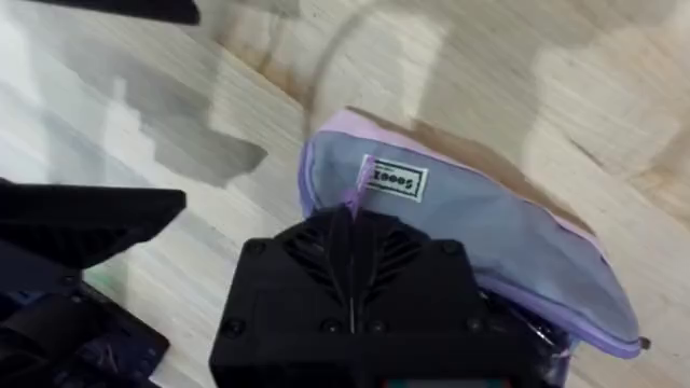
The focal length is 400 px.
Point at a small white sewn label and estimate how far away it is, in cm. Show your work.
Pixel: (399, 178)
Edge pixels: (389, 191), (396, 162)
Size in pixels = √((396 − 389)² + (191 − 162)²) = 30 px
Physical size ≈ 1.8 cm
Depth = focal length × physical size / size in pixels = 400 × 1.8 / 30 = 24.0 cm
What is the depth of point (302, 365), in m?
0.096
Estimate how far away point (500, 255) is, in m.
0.224
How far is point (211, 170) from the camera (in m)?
0.320
